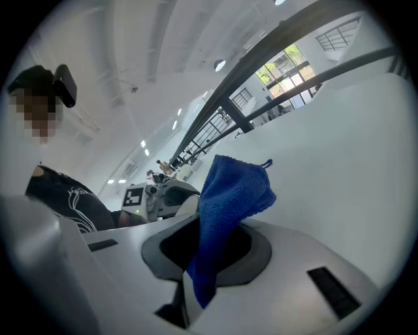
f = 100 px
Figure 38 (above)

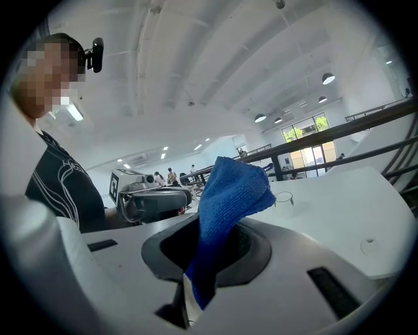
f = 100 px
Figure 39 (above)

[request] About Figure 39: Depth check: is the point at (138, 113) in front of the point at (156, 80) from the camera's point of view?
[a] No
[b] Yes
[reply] a
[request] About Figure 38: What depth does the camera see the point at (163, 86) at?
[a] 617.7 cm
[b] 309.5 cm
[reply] b
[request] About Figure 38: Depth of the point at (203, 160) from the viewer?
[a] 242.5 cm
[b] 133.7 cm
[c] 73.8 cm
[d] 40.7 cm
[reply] c
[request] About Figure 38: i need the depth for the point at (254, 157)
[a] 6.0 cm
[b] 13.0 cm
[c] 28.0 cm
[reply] c
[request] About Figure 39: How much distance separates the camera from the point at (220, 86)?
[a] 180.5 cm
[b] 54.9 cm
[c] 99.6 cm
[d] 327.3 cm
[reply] d
